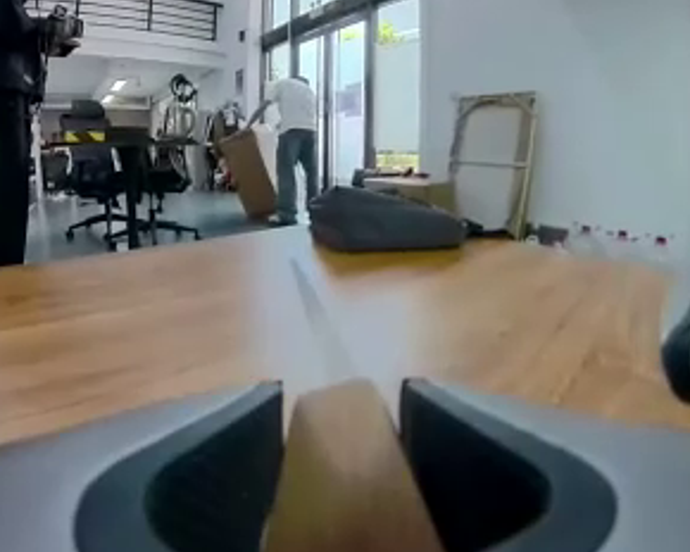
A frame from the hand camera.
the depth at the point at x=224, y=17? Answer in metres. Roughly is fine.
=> 5.10 metres.
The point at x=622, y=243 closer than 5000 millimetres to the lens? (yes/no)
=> Yes.
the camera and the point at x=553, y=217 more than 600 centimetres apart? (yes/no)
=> No.
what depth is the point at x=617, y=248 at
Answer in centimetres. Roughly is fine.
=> 215 centimetres.
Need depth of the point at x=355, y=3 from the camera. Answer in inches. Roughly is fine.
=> 140 inches.
